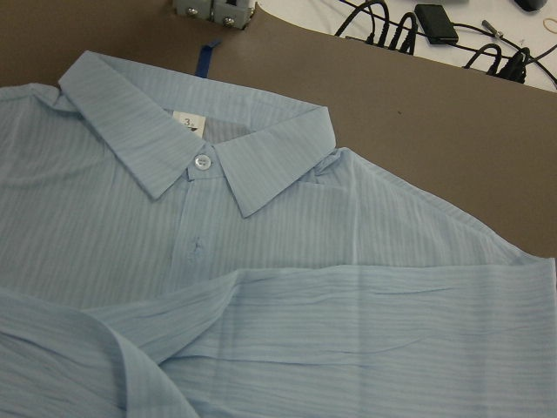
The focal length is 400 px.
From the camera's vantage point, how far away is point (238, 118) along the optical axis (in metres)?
0.330

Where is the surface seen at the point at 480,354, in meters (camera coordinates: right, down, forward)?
(0.145, 0.106, 0.290)

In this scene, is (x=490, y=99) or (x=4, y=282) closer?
(x=4, y=282)

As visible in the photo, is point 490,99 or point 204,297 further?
point 490,99

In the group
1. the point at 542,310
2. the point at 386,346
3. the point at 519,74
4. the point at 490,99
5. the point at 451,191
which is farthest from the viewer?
the point at 519,74

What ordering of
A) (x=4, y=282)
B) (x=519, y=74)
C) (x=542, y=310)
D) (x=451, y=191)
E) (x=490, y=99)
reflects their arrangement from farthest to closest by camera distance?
(x=519, y=74)
(x=490, y=99)
(x=451, y=191)
(x=542, y=310)
(x=4, y=282)

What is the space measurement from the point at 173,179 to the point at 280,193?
0.081 m

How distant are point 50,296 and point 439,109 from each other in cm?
36.3

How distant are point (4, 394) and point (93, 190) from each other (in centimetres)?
13.1

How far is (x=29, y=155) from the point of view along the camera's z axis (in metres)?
0.279

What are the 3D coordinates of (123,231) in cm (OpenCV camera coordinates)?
(-10.6, 1.6, 27.2)

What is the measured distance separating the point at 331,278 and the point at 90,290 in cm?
16.0

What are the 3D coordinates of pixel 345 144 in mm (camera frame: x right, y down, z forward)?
(57, -55, 349)

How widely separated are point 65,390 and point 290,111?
254mm

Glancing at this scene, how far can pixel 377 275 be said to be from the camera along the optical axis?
0.299m

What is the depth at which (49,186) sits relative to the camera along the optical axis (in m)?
0.273

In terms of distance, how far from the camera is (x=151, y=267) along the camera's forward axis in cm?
26.6

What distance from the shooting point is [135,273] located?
0.262 metres

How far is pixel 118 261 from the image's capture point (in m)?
0.263

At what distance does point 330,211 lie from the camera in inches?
12.36

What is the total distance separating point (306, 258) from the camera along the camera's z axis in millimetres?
295

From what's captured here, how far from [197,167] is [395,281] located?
6.74 inches

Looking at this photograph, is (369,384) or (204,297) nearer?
(204,297)
